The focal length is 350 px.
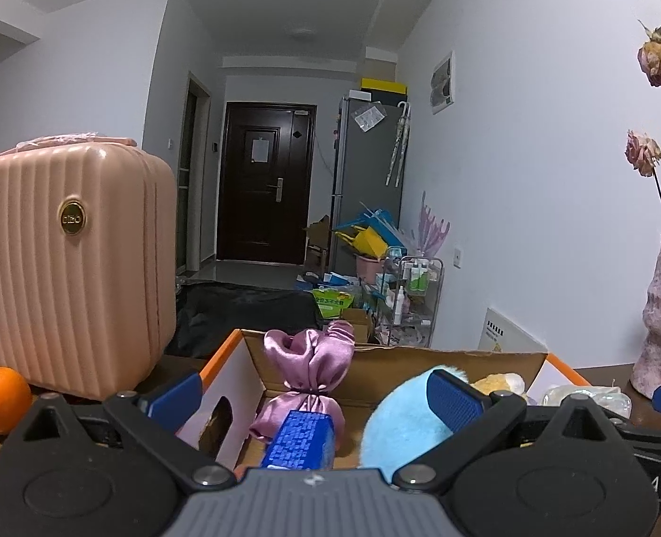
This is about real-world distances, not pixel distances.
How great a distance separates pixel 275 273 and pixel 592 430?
4.161 m

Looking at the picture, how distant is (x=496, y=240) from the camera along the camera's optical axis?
1328 mm

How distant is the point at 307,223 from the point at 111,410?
4582 mm

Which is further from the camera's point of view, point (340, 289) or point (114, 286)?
point (340, 289)

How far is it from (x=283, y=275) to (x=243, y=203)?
116.0 cm

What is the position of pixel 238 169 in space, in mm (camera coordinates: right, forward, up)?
(-1189, 4377, 1302)

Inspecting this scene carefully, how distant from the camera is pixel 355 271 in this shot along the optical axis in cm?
282.3

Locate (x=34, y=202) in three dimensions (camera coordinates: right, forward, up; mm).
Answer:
(-238, 208, 58)

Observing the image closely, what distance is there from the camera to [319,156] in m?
4.433

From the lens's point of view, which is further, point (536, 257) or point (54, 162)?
point (536, 257)

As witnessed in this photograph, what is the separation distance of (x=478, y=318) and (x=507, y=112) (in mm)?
879

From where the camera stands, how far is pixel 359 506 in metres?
0.049

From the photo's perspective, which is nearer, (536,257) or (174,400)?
(174,400)

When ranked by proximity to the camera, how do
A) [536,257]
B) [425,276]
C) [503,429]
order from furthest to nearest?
[425,276] → [536,257] → [503,429]

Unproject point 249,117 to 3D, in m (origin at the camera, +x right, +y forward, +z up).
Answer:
(-1.042, 4.241, 1.992)

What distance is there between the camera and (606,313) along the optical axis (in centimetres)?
69.6

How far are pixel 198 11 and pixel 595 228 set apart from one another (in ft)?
11.547

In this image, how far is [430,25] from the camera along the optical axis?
6.838 ft

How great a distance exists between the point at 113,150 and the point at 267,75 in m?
4.602

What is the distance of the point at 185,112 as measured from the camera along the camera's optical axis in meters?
3.110

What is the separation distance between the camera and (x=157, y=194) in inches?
11.51

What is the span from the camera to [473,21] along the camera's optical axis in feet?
4.639

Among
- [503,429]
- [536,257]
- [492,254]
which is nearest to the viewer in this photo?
[503,429]
